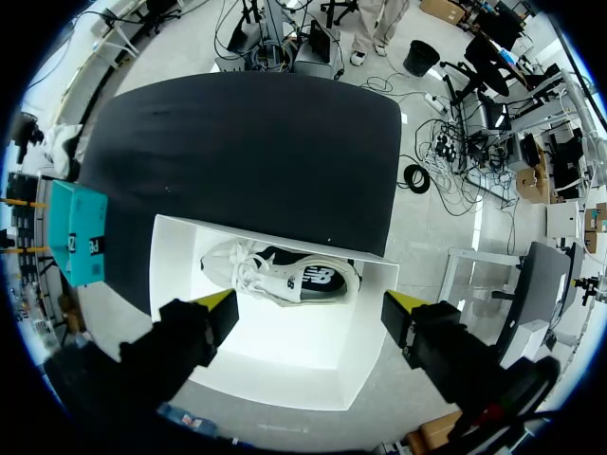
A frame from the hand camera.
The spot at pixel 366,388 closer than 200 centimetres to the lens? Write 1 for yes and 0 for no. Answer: 1
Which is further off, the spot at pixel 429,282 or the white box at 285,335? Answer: The spot at pixel 429,282.
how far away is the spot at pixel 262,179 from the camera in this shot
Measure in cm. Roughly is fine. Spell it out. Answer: Thirty-nine centimetres.
